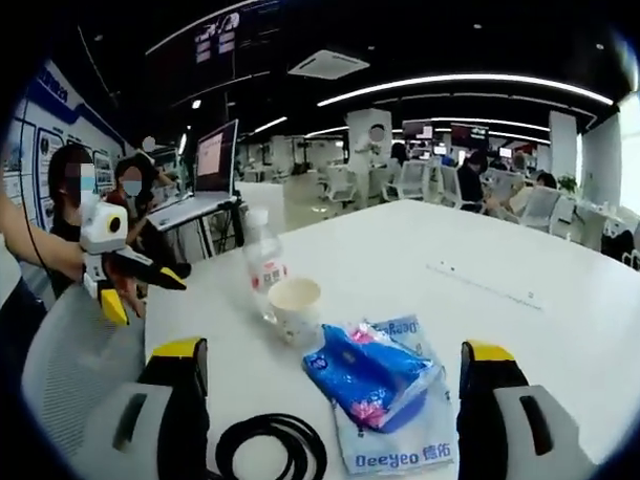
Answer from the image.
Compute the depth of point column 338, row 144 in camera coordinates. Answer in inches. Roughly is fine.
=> 199
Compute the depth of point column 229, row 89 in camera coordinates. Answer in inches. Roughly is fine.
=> 21
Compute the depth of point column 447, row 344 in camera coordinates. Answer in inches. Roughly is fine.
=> 10
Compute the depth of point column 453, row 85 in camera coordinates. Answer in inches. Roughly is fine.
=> 131
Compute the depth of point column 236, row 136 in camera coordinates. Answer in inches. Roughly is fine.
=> 23
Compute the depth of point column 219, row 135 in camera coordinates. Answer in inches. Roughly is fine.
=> 25
